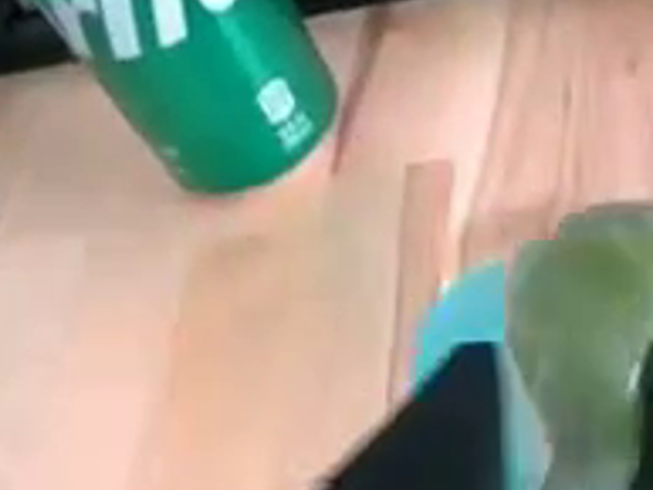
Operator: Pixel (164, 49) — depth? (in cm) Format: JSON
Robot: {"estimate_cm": 32.1}
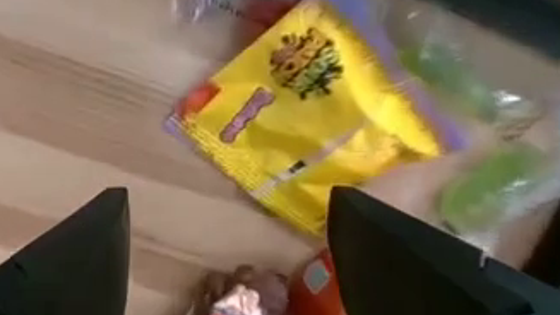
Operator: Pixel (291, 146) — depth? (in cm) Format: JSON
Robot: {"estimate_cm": 20.2}
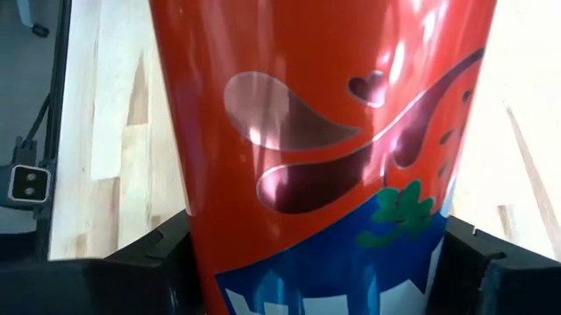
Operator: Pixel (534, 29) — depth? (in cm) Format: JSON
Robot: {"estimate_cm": 35.2}
